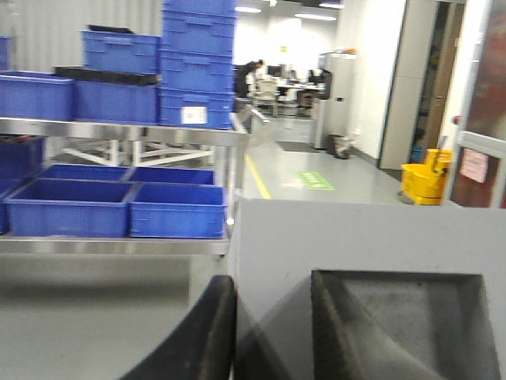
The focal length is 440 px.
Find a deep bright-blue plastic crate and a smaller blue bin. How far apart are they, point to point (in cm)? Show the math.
Deep bright-blue plastic crate: at (179, 211), depth ≈ 194.1 cm
Smaller blue bin: at (181, 176), depth ≈ 247.7 cm
Offset in the image plane ≈ 20.7 cm
Depth offset = 247.7 - 194.1 = 53.6 cm
Total distance = √(offset in the image plane² + depth offset²) = √(20.7² + 53.6²) = 57.5 cm
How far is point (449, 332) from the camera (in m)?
0.129
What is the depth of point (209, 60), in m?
1.857
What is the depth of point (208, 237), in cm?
200.2
